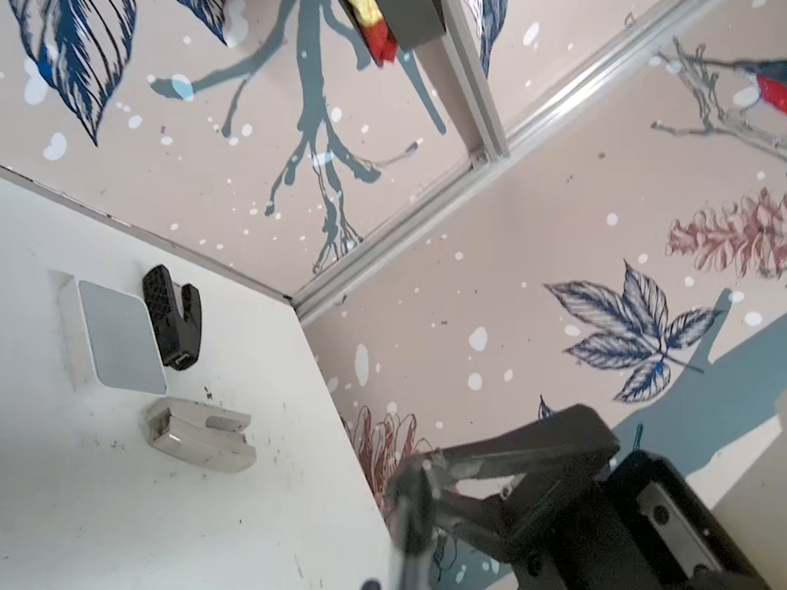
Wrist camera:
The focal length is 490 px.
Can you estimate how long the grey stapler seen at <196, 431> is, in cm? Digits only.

9.7

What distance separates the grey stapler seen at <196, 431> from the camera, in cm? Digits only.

42.4

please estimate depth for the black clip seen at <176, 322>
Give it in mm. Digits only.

477

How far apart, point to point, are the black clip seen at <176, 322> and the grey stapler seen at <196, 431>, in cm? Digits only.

11.1

